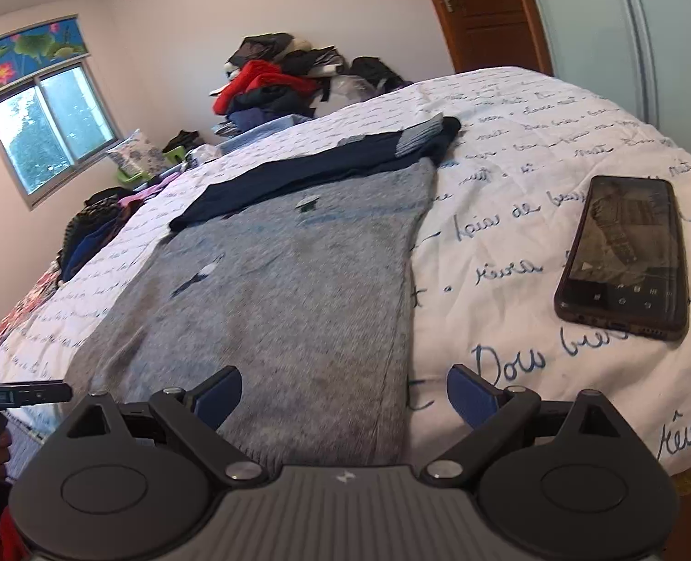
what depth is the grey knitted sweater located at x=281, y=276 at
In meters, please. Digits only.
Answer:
0.273
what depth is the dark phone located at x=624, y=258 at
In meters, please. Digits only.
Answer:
0.145
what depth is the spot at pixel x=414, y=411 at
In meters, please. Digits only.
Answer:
0.151
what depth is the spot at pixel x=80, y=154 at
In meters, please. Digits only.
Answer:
2.030
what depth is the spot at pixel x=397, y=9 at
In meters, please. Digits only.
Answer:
1.950
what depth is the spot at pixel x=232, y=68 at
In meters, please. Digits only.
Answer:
2.042
